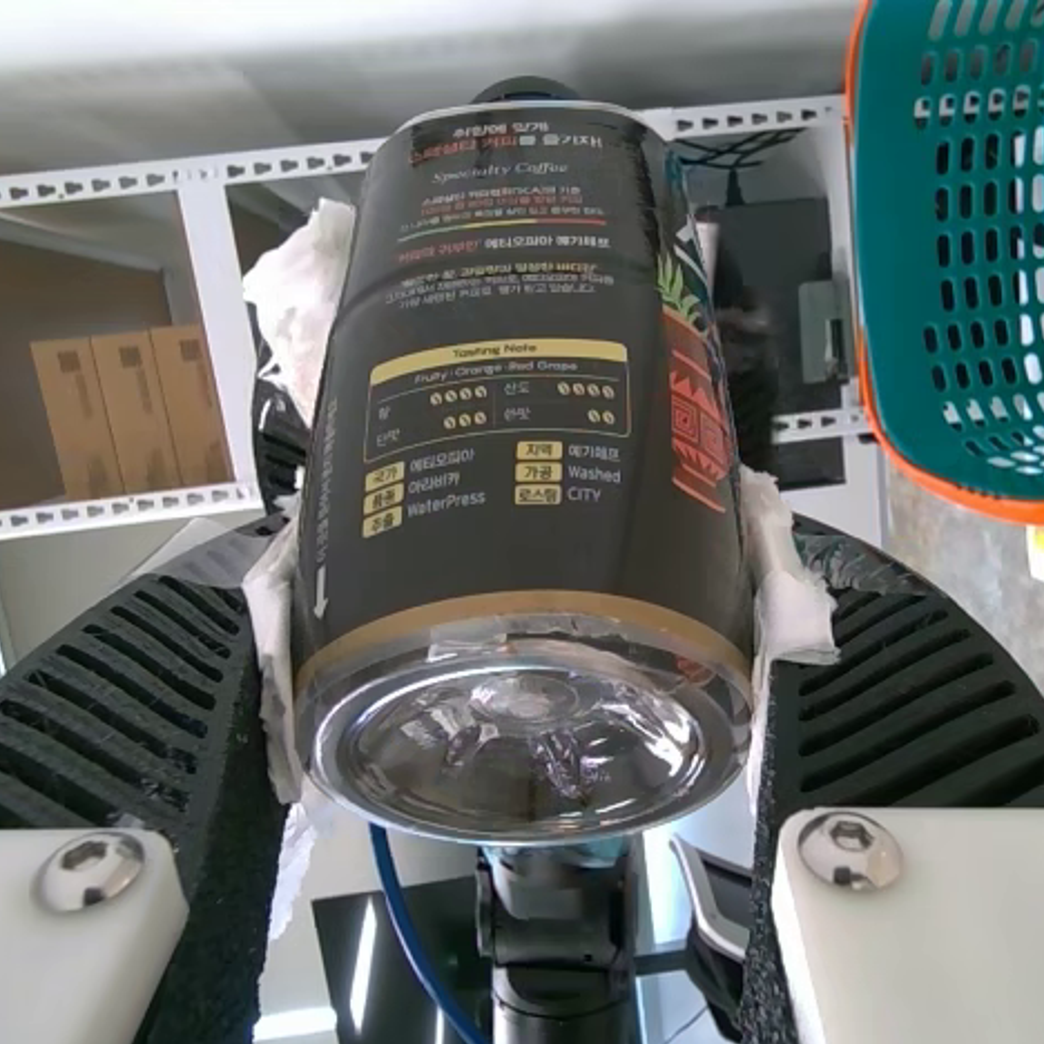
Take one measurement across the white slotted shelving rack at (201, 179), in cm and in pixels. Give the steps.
Real size: about 41.4 cm
Edge pixels: (126, 165), (161, 518)
Size in the image = sqrt((161 - 126)^2 + (518 - 165)^2) = 355 px
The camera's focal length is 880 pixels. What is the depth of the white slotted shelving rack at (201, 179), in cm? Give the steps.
Distance from the camera = focal length * real size / size in the image = 880 * 41.4 / 355 = 102.6 cm
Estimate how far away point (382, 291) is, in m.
0.113
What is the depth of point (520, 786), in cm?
10.9
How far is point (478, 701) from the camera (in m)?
0.100
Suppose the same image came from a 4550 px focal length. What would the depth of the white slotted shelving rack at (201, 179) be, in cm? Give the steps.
Distance from the camera = focal length * real size / size in the image = 4550 * 41.4 / 355 = 530.6 cm
